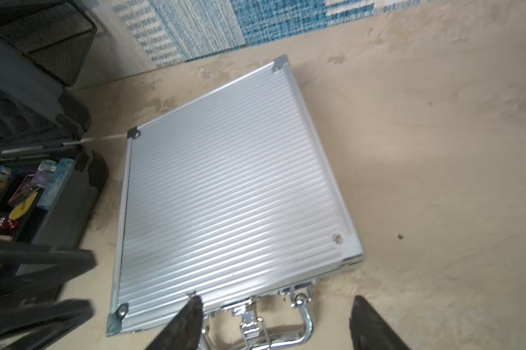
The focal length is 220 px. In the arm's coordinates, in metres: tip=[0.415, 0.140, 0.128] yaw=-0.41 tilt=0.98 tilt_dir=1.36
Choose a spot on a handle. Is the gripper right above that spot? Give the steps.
Handle: at (258, 345)
Spot straight below the gripper: (314, 313)
Gap right in the picture: about -0.051 m
Gap up in the picture: about -0.025 m
Picture right, in the arm's axes = (cos(yaw), sin(yaw)) = (cos(-0.41), sin(-0.41)) = (0.917, -0.399)
Picture up, in the arm's axes = (-sin(yaw), cos(yaw)) = (0.399, 0.917)
Move = gap right * picture right + gap up * picture up = -0.051 * (0.917, -0.399) + (-0.025) * (0.399, 0.917) = (-0.057, -0.003) m
Target = tip + move = (0.415, 0.140) + (-0.057, -0.003) = (0.358, 0.137) m
Distance to move = sqrt((-0.057)^2 + (-0.003)^2) = 0.057 m
Lined up (within 0.02 m)? 0.057 >= 0.02, so no
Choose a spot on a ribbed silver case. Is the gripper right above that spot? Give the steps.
Ribbed silver case: at (237, 225)
Spot straight below the gripper: (314, 313)
Gap right in the picture: about -0.051 m
Gap up in the picture: about 0.060 m
Picture right, in the arm's axes = (cos(yaw), sin(yaw)) = (cos(-0.41), sin(-0.41)) = (0.917, -0.399)
Picture up, in the arm's axes = (-sin(yaw), cos(yaw)) = (0.399, 0.917)
Move = gap right * picture right + gap up * picture up = -0.051 * (0.917, -0.399) + 0.060 * (0.399, 0.917) = (-0.023, 0.075) m
Target = tip + move = (0.415, 0.140) + (-0.023, 0.075) = (0.392, 0.215) m
Distance to move = sqrt((-0.023)^2 + 0.075^2) = 0.078 m
Lined up (within 0.02 m)? 0.078 >= 0.02, so no
